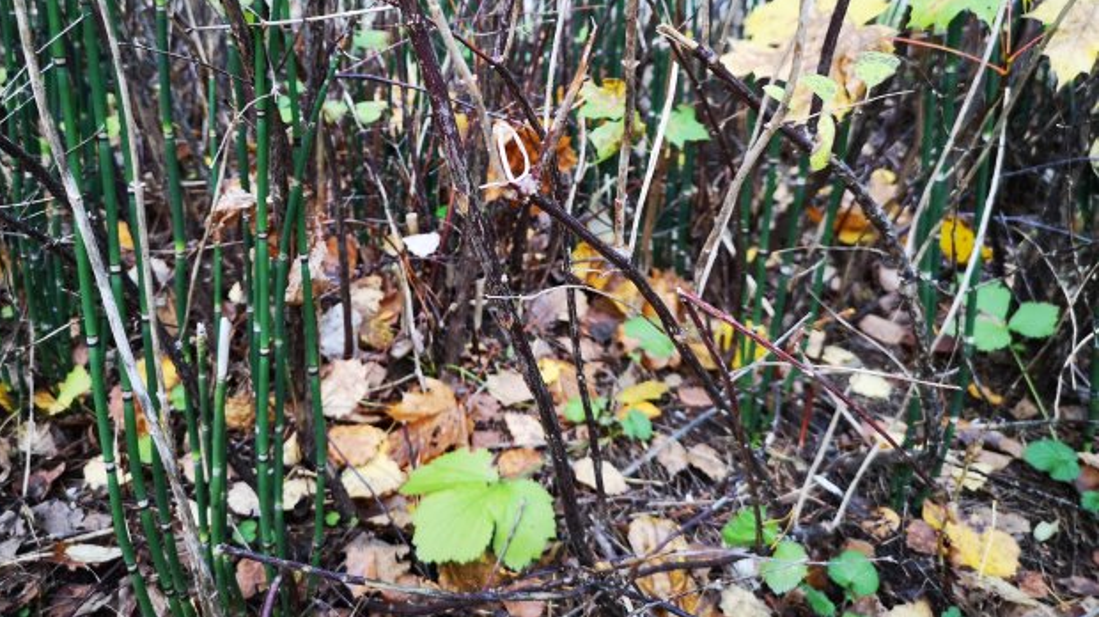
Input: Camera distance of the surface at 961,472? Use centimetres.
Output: approximately 94 cm
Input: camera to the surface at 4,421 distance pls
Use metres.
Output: approximately 0.91 m
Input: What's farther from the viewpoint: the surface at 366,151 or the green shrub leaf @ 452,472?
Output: the surface at 366,151
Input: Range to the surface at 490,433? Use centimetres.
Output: approximately 96 cm
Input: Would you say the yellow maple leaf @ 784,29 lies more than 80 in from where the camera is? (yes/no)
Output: no
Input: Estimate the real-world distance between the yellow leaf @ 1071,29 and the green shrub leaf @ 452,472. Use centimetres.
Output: approximately 63 cm
